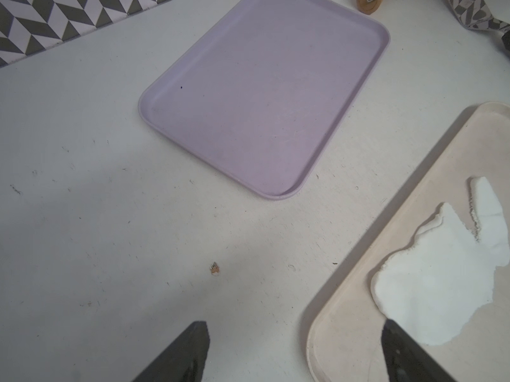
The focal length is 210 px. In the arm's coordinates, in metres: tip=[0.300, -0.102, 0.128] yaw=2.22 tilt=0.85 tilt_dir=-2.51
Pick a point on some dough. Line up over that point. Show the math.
Dough: at (433, 283)
Where the gripper would land: (268, 301)
Error right in the image ~ 0.161 m
Error up in the image ~ 0.015 m
Image right, in the arm's axes = (cos(yaw), sin(yaw)) = (cos(2.22), sin(2.22)) = (-0.605, 0.797)
Image up, in the arm's axes = (-sin(yaw), cos(yaw)) = (-0.797, -0.605)
Move = error right * image right + error up * image up = 0.161 * (-0.605, 0.797) + 0.015 * (-0.797, -0.605) = (-0.109, 0.119) m
New position = tip + move = (0.300, -0.102) + (-0.109, 0.119) = (0.191, 0.017) m
Distance to move = sqrt((-0.109)**2 + 0.119**2) = 0.161 m
Already lined up (within 0.02 m)? 0.161 >= 0.02, so no
